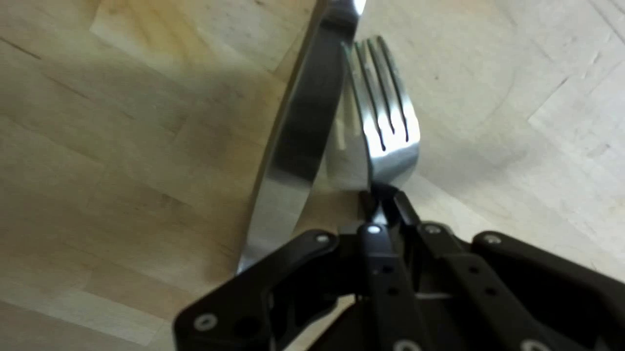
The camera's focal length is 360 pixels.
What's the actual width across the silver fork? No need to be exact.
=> To fit around the silver fork, the fingers should spread 2 centimetres.
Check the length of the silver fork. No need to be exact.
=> The longest visible dimension of the silver fork is 6 centimetres.
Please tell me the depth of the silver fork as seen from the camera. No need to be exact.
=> The estimated depth of the silver fork from the camera is 14 centimetres.
